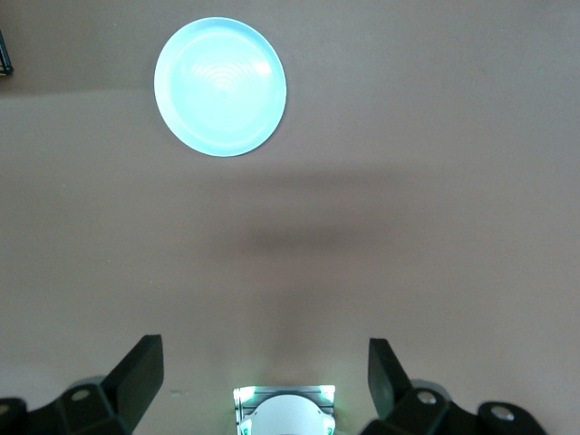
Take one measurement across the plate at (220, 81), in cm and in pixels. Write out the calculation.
True size: about 18.8 cm
Opposite edges: (154, 87), (285, 87)
Apparent size = 285 - 154 = 131 px
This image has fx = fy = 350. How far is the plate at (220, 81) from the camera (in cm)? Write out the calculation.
Distance = focal length * true size / apparent size = 350 * 18.8 / 131 = 50.2 cm
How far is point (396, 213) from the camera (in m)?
0.573
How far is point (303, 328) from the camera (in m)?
0.640
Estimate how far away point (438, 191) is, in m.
0.563
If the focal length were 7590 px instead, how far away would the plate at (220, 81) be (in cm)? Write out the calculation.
Distance = focal length * true size / apparent size = 7590 * 18.8 / 131 = 1089.3 cm
